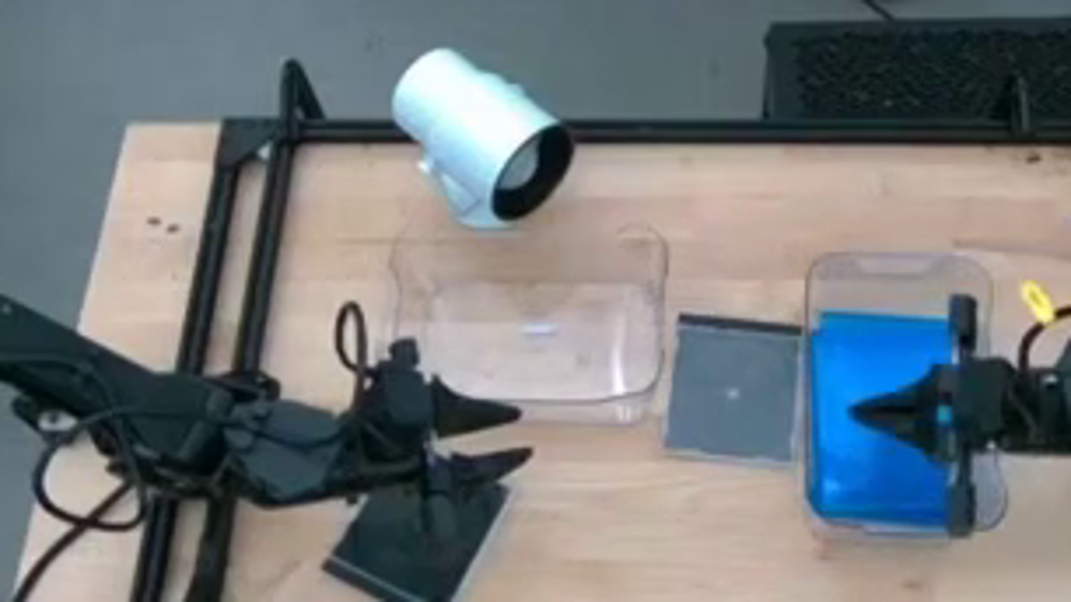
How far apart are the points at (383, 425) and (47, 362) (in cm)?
22.5
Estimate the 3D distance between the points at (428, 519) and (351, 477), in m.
0.071
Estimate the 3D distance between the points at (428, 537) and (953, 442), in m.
0.390
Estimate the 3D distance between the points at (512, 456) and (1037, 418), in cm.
39.4
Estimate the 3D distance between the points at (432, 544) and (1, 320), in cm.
32.2
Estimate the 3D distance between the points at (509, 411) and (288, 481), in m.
0.203
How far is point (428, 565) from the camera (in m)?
0.816
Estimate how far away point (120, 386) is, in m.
0.774
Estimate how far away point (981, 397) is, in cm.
76.5
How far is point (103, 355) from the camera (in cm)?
77.0
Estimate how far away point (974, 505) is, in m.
0.792
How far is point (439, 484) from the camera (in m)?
0.825
